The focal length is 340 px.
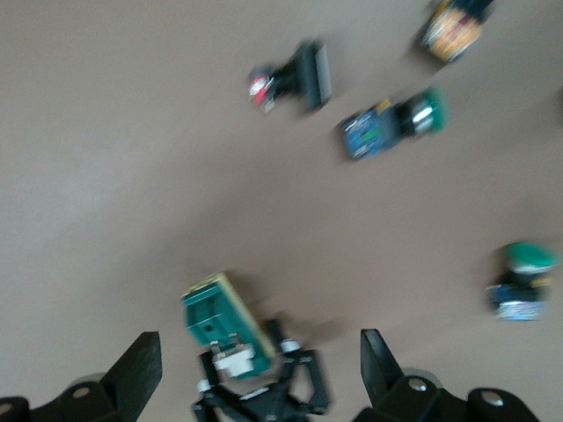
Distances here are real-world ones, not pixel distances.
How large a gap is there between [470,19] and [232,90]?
191 millimetres

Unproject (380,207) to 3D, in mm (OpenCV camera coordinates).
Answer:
(94, -4, 332)

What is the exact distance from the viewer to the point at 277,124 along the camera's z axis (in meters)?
0.305

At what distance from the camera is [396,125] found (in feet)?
0.914

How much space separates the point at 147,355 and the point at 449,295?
0.330 meters

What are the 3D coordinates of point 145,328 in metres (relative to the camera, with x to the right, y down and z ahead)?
(-0.159, 0.134, 0.390)

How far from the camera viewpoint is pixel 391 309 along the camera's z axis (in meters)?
0.374

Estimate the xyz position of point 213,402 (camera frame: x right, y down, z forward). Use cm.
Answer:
(-7.2, 19.4, 34.4)

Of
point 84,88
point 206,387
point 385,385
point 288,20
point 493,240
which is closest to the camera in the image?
point 385,385

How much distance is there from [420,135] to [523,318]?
21.7 centimetres

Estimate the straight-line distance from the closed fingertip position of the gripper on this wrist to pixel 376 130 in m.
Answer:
0.191

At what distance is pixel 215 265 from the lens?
35.9 centimetres

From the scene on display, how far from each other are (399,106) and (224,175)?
0.166 meters

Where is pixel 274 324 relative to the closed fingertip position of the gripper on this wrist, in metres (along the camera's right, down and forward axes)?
(0.001, 0.064, 0.210)

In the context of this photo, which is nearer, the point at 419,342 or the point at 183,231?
the point at 183,231

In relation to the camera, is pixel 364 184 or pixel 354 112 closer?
pixel 354 112

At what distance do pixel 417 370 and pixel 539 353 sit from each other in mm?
140

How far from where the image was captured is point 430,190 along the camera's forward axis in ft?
1.063

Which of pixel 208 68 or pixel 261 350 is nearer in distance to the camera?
pixel 208 68

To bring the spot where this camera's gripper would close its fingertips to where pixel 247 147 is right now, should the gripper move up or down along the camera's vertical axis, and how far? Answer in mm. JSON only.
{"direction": "up", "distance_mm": 120}

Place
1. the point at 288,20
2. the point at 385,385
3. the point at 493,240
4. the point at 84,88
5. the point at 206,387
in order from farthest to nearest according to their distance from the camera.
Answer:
the point at 206,387
the point at 493,240
the point at 84,88
the point at 288,20
the point at 385,385

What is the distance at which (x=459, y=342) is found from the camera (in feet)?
1.275

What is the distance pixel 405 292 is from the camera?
366 millimetres

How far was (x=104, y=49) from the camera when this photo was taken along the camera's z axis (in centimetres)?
28.6

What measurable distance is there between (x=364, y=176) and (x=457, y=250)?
5.03 inches

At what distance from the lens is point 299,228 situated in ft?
1.120

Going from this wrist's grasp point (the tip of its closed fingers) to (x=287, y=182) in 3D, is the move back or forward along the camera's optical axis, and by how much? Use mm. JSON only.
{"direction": "forward", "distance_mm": 160}
